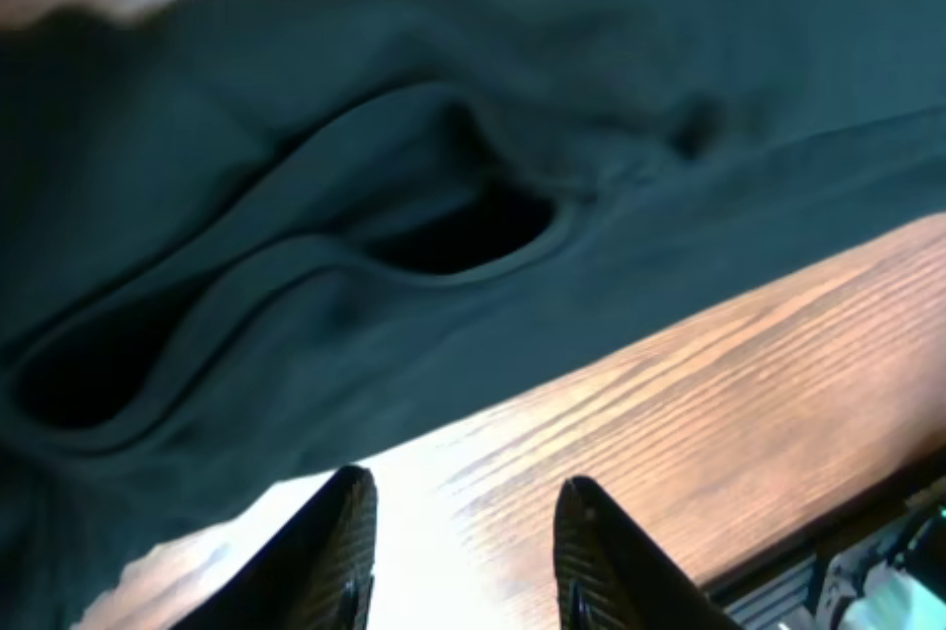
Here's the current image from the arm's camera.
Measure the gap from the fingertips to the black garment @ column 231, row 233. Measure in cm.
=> 12.1
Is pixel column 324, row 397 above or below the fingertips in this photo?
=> above
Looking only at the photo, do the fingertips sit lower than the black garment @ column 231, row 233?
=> yes
